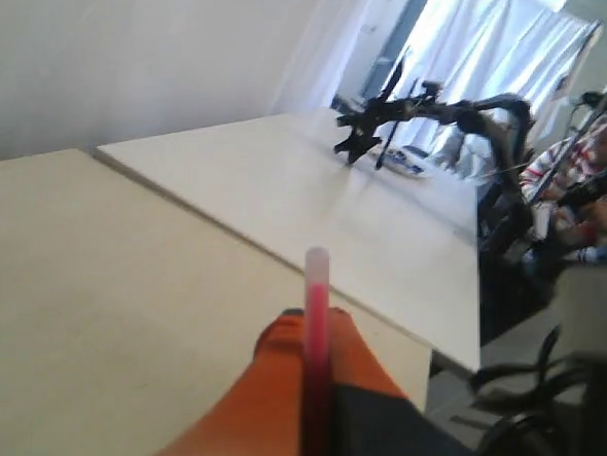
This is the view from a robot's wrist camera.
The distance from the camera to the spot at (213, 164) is 1.04 m.
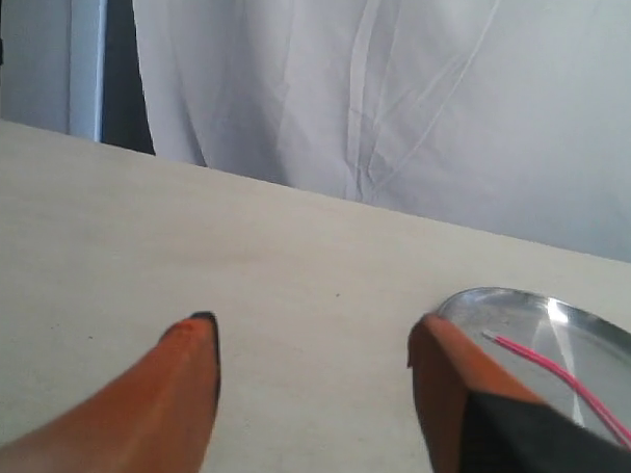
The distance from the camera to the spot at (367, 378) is 0.41 m.
